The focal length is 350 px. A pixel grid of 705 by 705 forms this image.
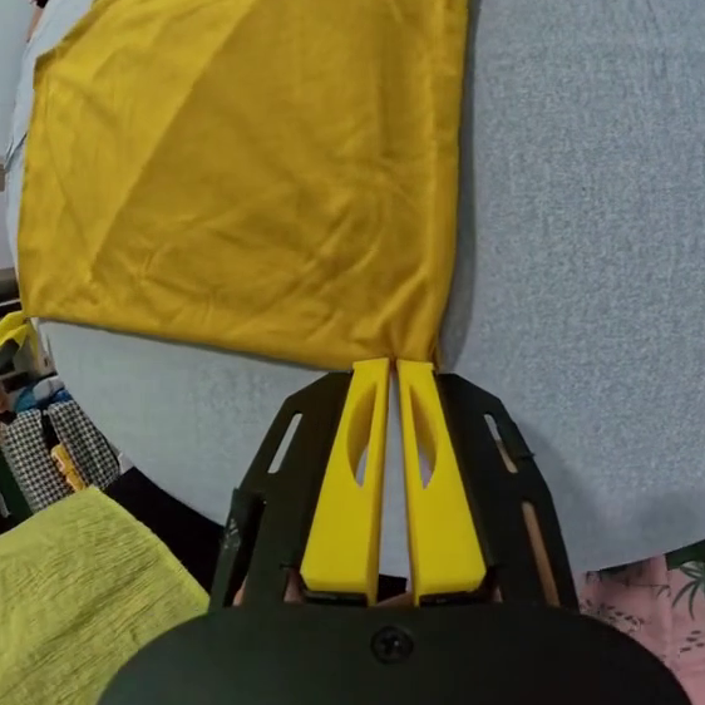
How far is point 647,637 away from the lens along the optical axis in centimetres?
44.2

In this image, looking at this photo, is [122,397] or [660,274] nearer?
[660,274]

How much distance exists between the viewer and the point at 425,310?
0.192 meters

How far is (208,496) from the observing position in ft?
1.219

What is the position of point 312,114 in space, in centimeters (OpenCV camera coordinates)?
(-2.9, -14.8, 19.3)

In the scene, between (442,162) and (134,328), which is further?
(134,328)

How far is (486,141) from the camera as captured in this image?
17.1cm

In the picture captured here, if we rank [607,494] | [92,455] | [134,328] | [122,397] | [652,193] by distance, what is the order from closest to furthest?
[652,193]
[607,494]
[134,328]
[122,397]
[92,455]

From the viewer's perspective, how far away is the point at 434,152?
17.1 centimetres

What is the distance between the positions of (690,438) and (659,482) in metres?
0.038

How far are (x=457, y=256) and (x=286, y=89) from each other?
159 mm

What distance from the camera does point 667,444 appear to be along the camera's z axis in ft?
0.520

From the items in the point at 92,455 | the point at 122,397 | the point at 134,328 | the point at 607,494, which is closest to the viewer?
the point at 607,494

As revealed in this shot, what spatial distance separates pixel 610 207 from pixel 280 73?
8.80 inches

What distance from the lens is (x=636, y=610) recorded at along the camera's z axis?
521 millimetres

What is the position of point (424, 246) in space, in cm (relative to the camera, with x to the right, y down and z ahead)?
(3.8, -5.9, 18.4)

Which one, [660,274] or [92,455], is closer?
[660,274]

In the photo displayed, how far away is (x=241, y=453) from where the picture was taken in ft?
1.052

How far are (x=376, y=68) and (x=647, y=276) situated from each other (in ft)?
0.648

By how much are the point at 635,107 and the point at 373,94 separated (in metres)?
0.152

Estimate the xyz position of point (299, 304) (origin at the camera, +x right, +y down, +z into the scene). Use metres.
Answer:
(-0.037, -0.033, 0.238)

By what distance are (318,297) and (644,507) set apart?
0.273 metres

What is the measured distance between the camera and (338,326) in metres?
0.229
